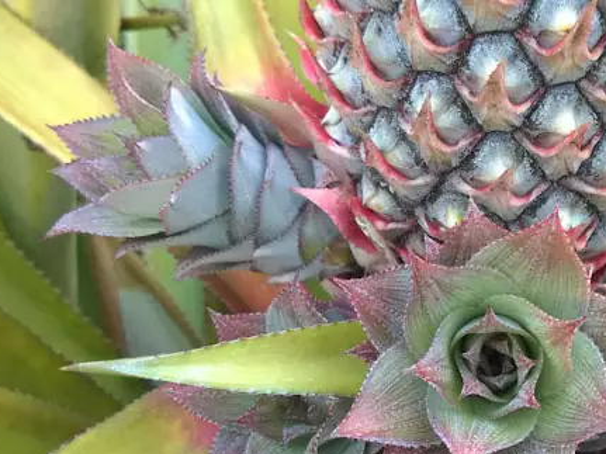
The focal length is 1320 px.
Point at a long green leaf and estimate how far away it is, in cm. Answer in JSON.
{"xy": [260, 364], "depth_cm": 29.5}
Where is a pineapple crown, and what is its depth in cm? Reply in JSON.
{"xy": [495, 359], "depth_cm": 31.6}
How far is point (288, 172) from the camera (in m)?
0.36
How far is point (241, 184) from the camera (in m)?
0.35
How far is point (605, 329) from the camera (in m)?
0.30
